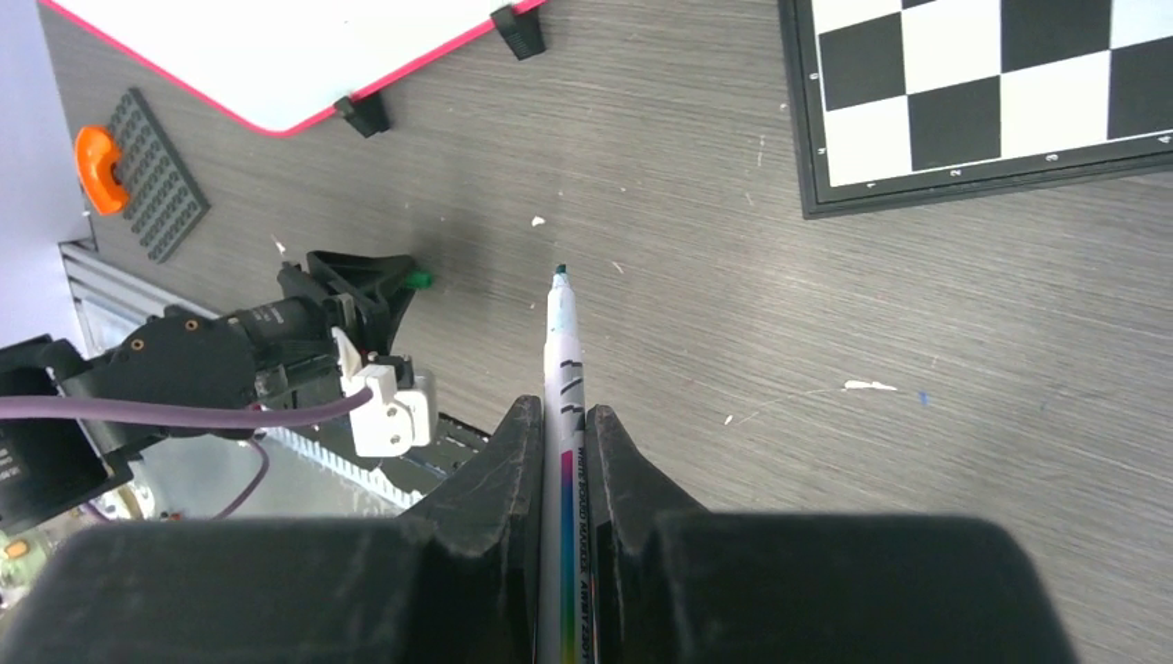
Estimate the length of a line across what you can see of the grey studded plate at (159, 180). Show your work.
Physical size ~ 13.2 cm
Edge pixels: (111, 118), (183, 239)
Size in pixels = sqrt((183 - 111)**2 + (239 - 118)**2) = 141 px
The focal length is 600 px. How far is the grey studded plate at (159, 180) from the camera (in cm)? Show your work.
Depth = focal length * physical size / size in pixels = 600 * 13.2 / 141 = 56.2 cm
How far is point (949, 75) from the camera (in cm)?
26.2
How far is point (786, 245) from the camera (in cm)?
34.1
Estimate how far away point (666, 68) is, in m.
0.336
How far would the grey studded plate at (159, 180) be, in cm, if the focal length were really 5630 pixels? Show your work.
Depth = focal length * physical size / size in pixels = 5630 * 13.2 / 141 = 527.1 cm
